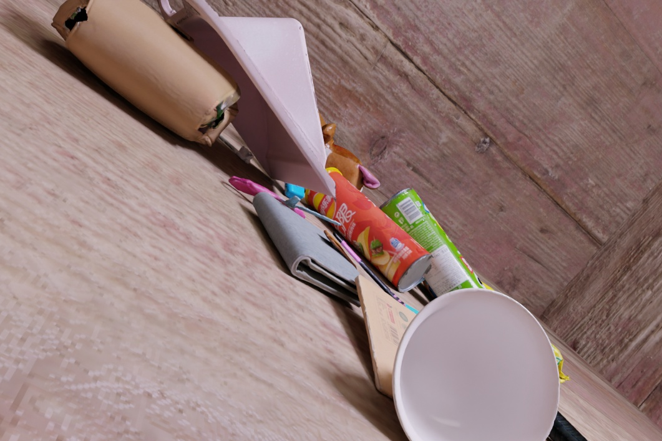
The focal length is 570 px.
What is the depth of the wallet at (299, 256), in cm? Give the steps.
Edges: (257, 193), (357, 306)
True size ~ 14.9 cm
Size in pixels = sqrt((357 - 257)**2 + (306 - 193)**2) = 151 px
Distance = focal length * true size / size in pixels = 570 * 14.9 / 151 = 56.2 cm
